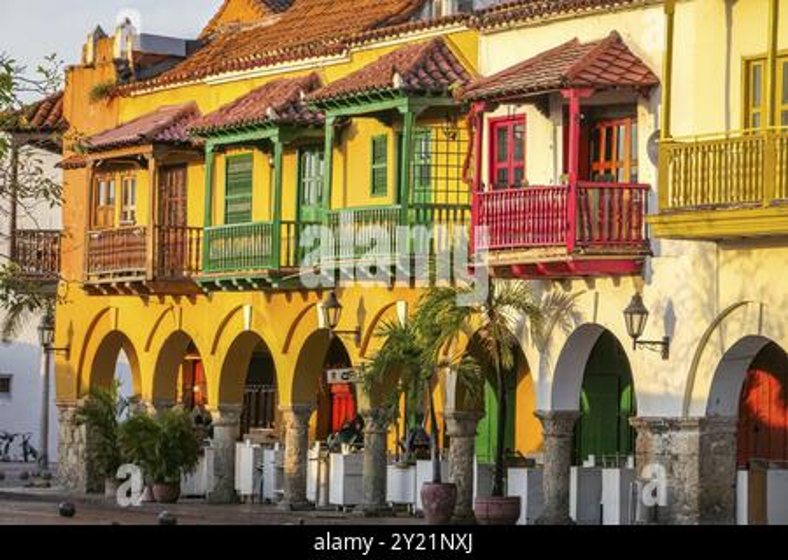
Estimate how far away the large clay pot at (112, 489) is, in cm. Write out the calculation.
Endpoints: (109, 476), (109, 499)
Physical size: about 35.0 cm
Apparent size = 499 - 476 = 23 px
Focal length: about 2930 px
Depth = focal length * physical size / apparent size = 2930 * 35.0 / 23 = 4458.7 cm
